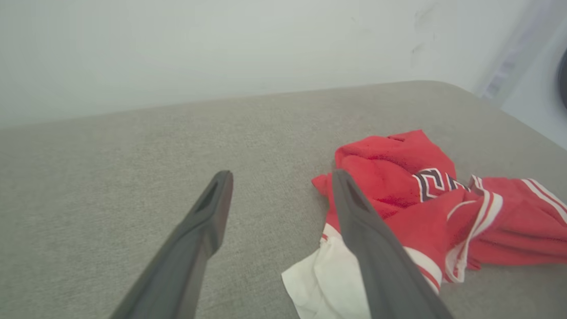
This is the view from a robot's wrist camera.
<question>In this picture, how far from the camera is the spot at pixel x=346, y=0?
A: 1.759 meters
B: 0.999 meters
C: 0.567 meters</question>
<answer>C</answer>
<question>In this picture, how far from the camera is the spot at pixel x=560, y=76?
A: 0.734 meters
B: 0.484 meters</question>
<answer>A</answer>
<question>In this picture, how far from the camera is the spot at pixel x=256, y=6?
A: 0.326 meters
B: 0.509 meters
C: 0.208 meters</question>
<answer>B</answer>
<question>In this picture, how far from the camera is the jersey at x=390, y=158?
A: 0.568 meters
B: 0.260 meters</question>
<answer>B</answer>
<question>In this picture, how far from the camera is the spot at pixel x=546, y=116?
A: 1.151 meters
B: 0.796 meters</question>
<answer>B</answer>
